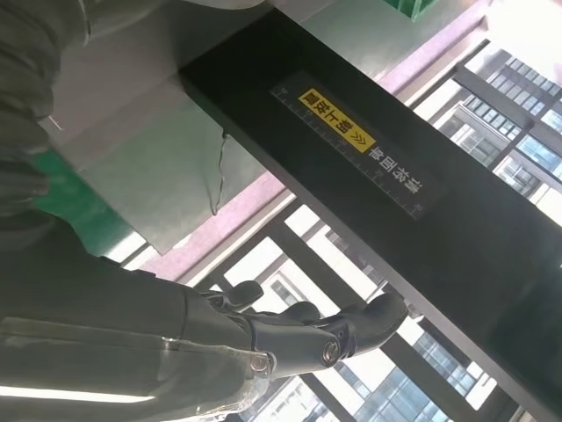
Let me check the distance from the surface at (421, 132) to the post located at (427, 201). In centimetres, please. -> Around 7.6 centimeters.
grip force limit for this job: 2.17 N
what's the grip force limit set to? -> 2.17 N
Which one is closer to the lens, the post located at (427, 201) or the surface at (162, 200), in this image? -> The post located at (427, 201).
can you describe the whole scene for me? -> a dark robotic hand and arm come in from the left, next to a long black panel with a yellow label and white chinese characters on it. the view is tilted, with grey and green surfaces and a pinkish strip behind the panel. bright windows in the background look out on buildings.
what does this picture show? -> a dark robot hand reaching beside a long black panel that has a yellow label with chinese writing, with windows behind it.
